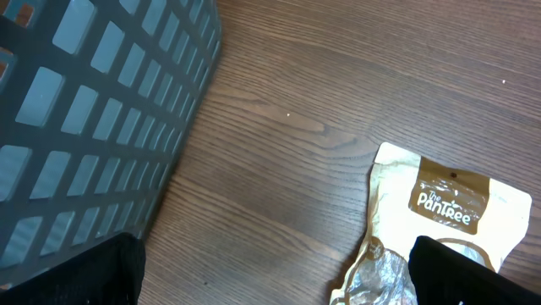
How far must the end effector move forward until its tips are level with the grey lattice basket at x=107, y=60 in meters?
0.088m
The snack bag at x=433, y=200, left or right of the fingertips, and how much in meters?
right: 0.164m
In the eye-in-hand camera, how far vertically is the grey lattice basket from the gripper's approach line in meters?
up: 0.051m
What's the remaining forward stroke to the snack bag in meters?
0.155m
Relative to the gripper, how far over to the left or right is the grey lattice basket in meters?
left: 0.091m
